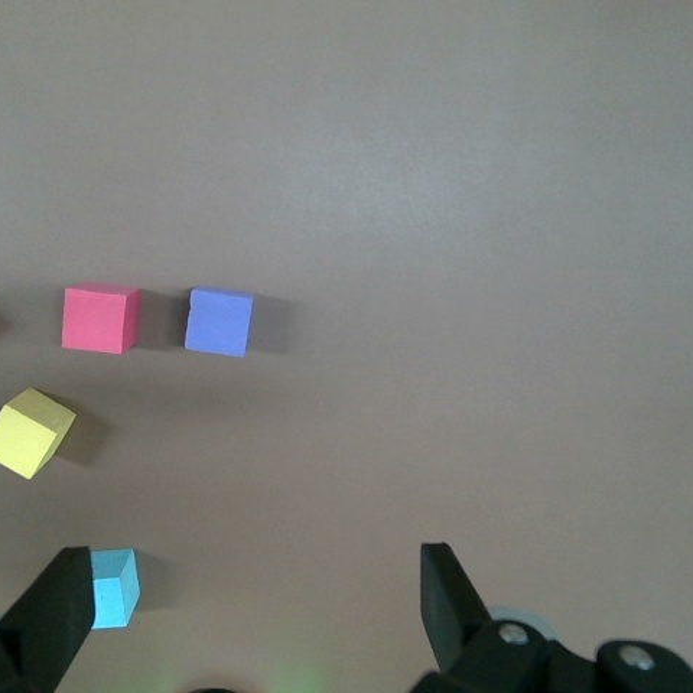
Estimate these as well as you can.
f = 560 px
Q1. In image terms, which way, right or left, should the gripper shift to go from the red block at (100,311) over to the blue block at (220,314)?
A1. Right.

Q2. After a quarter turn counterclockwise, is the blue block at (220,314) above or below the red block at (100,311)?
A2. Above.

